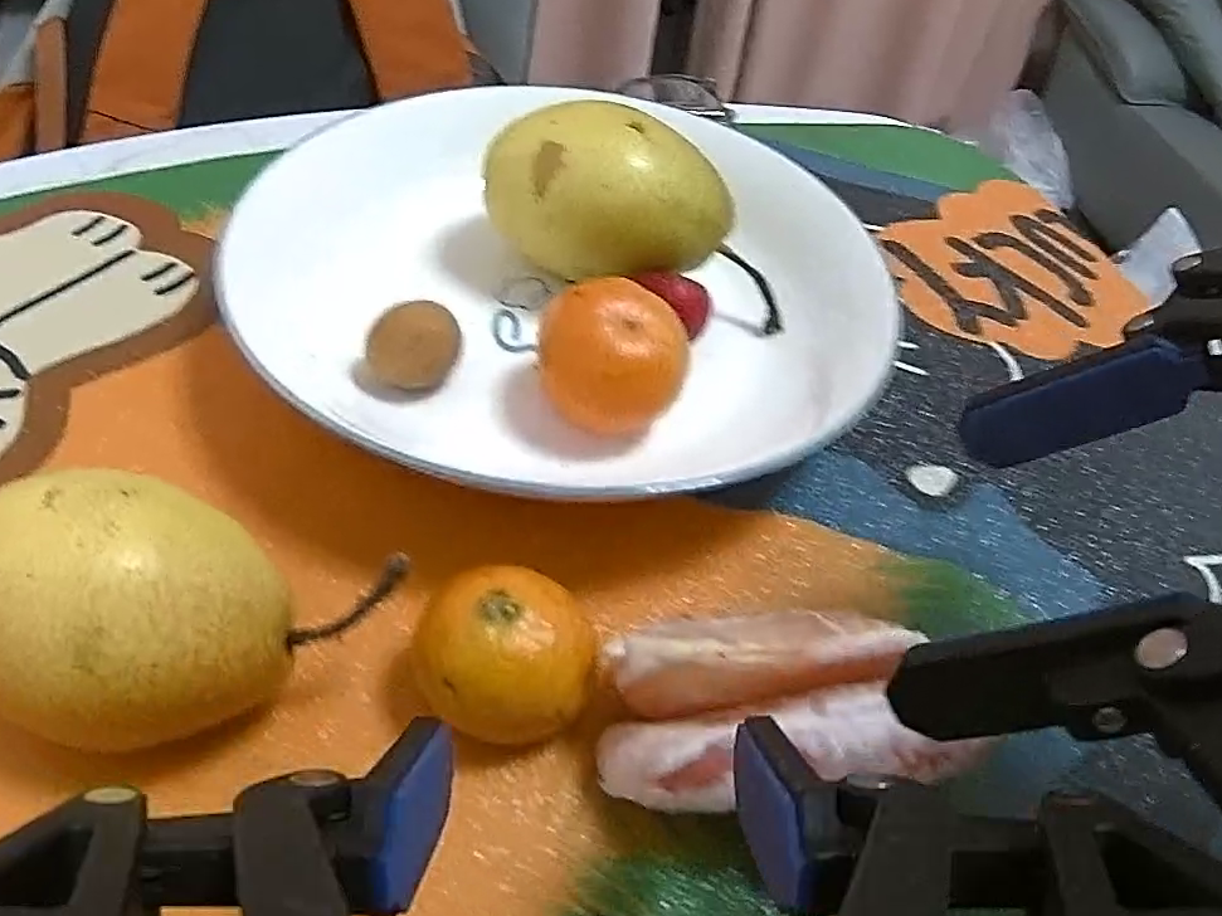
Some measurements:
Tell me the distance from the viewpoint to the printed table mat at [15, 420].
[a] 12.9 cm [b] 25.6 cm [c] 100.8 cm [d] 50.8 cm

[b] 25.6 cm

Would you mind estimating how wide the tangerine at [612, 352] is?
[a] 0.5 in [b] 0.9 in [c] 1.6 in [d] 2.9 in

[c] 1.6 in

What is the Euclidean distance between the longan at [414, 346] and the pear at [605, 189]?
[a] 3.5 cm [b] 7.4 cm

[b] 7.4 cm

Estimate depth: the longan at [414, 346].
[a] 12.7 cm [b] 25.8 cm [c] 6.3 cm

[b] 25.8 cm

